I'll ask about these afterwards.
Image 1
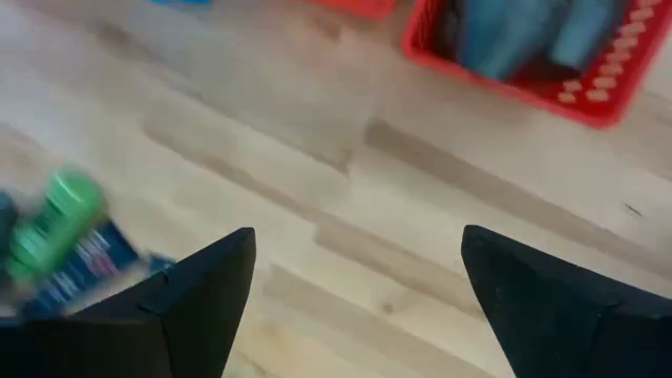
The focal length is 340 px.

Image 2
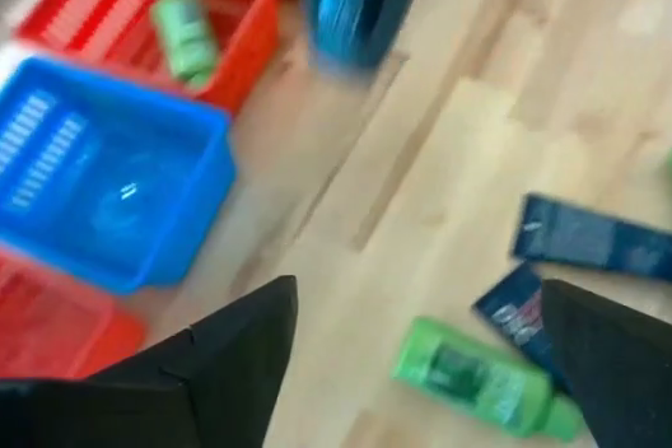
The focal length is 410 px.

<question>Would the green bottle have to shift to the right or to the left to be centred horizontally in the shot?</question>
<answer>left</answer>
